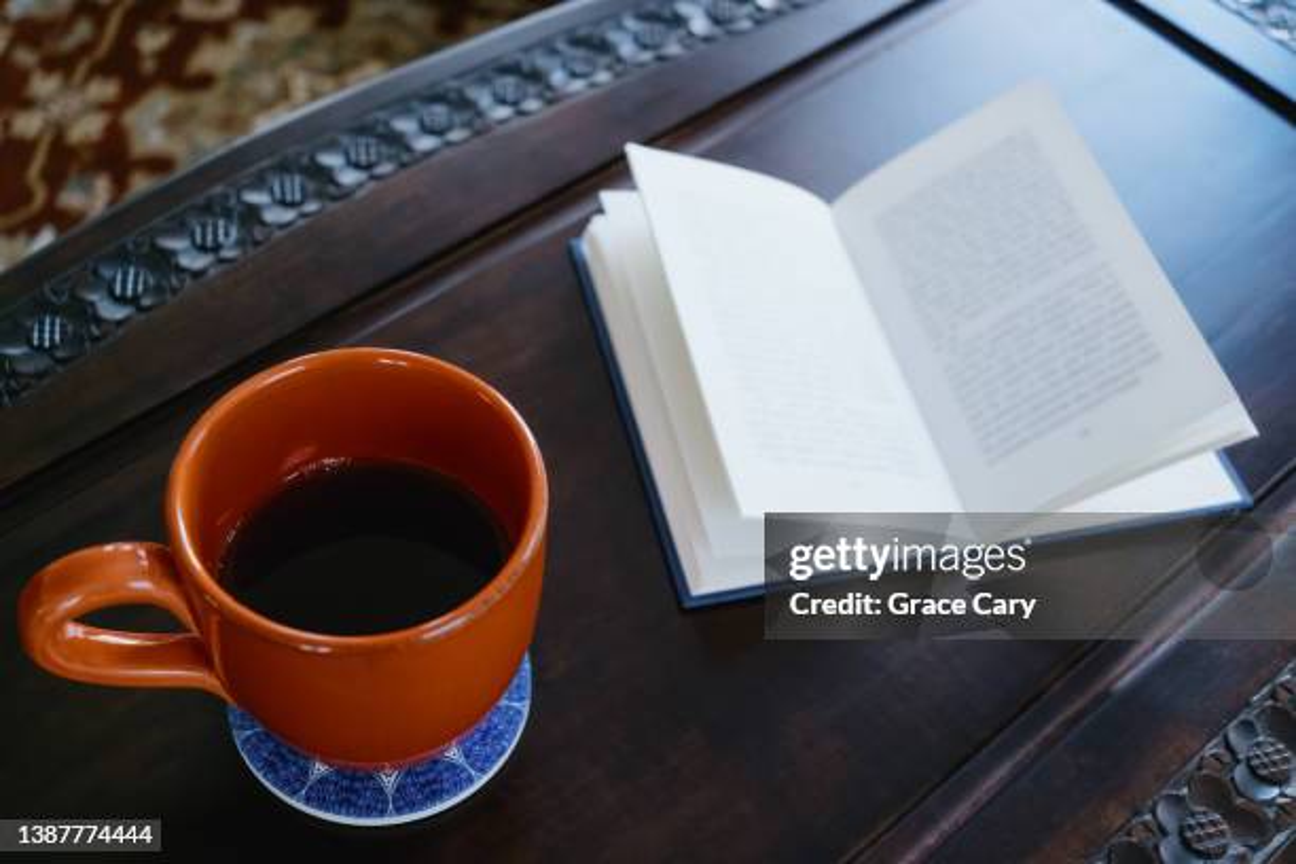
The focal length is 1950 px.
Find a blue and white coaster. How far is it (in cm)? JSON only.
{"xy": [388, 784], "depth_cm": 58.4}
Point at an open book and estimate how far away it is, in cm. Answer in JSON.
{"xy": [898, 346], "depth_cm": 70.6}
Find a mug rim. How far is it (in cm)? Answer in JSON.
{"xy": [365, 640], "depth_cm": 50.8}
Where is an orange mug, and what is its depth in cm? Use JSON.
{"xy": [295, 661], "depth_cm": 51.3}
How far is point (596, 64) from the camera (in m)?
0.790
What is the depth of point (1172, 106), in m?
0.801
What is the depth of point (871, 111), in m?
0.790
